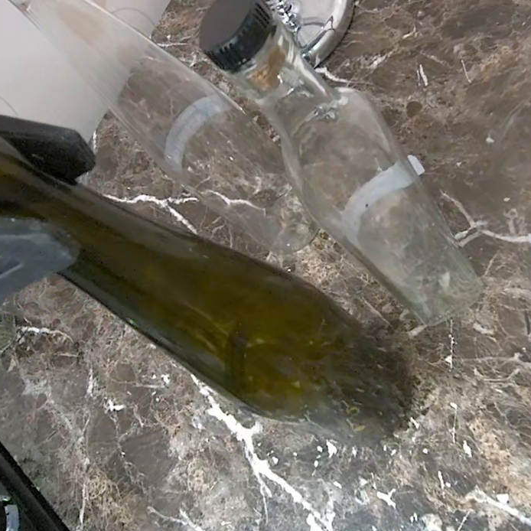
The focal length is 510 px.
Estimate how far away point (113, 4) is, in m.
0.771
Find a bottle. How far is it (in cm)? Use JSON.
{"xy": [369, 200], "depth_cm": 25.4}
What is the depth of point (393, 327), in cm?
41.3
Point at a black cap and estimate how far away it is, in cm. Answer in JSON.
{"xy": [236, 28], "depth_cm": 18.1}
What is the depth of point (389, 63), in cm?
51.8
